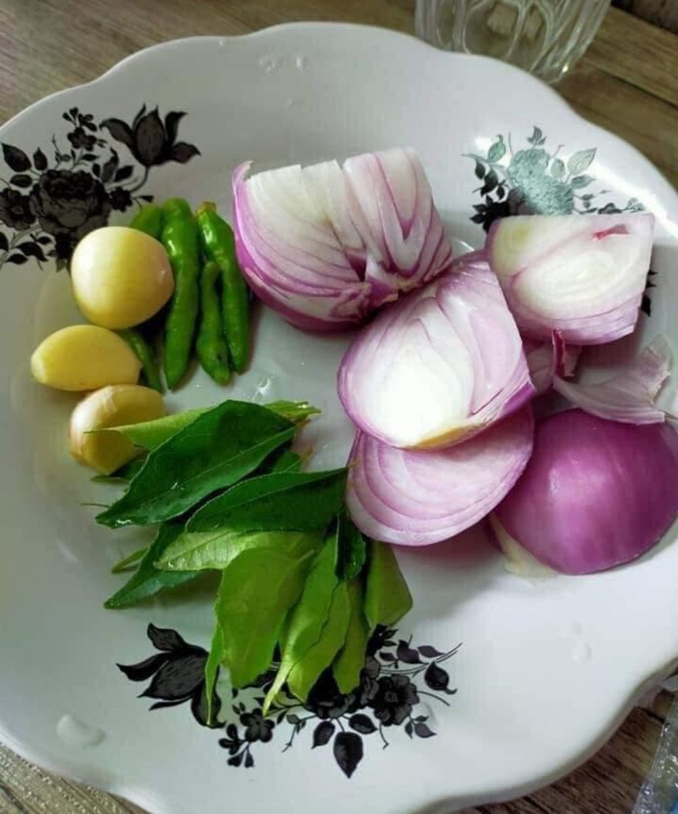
How long is the green leaf at (189, 416), as best you can tell, in centimeters? Leave out the unit. Answer: 6.5
What's the actual width across the sliced red onion at (337, 235), in centimeters? Leave out the unit. Answer: 6.2
What is the maximum extent of the peeled garlic clove at (84, 359), in centimeters? Leave out the unit. Answer: 3.2
